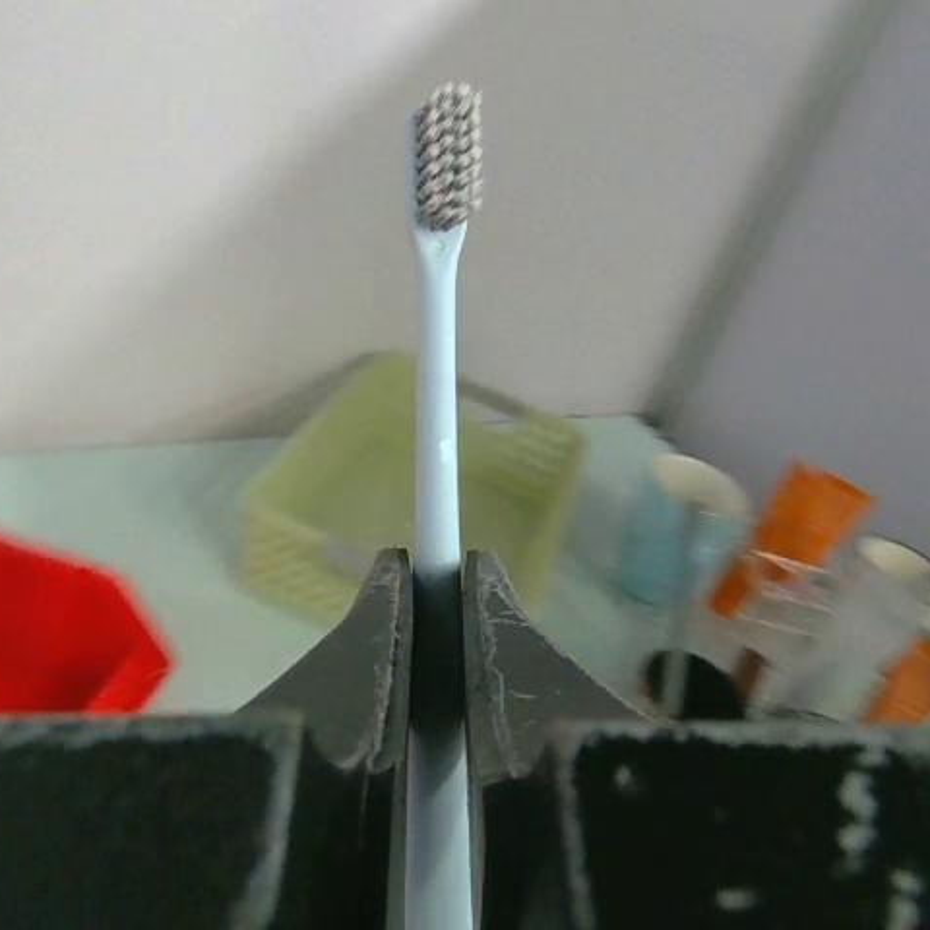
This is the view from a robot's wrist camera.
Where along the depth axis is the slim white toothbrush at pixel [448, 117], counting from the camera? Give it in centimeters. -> 13.2 centimeters
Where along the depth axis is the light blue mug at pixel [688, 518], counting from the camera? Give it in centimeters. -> 65.1 centimeters
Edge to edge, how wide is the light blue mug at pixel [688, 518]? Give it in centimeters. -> 8.5 centimeters
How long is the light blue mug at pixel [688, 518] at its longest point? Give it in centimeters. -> 12.6 centimeters
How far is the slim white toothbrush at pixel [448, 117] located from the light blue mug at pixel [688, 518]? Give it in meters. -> 0.558 meters
